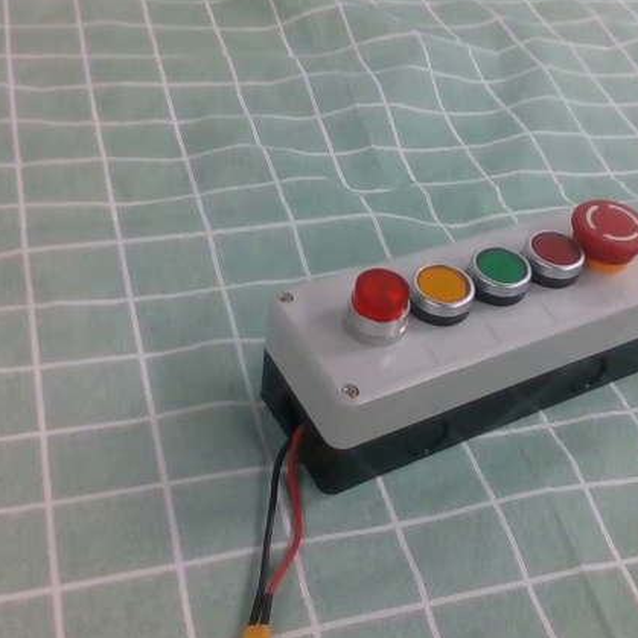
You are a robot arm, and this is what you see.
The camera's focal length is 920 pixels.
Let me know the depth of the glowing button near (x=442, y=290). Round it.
It's roughly 0.40 m from the lens.
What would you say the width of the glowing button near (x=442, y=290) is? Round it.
About 0.03 m, judging by the image.
